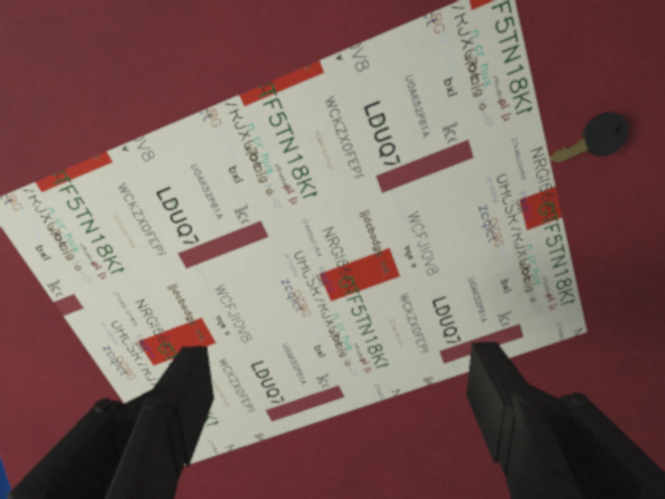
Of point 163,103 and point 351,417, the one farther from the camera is point 351,417.
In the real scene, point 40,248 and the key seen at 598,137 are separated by 31 centimeters, point to point.
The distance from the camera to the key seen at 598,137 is 24 centimeters.
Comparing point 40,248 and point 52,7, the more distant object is point 40,248.
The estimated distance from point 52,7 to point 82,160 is 7 centimeters.
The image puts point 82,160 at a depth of 24 centimeters.
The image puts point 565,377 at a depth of 30 centimeters.
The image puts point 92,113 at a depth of 24 centimeters.
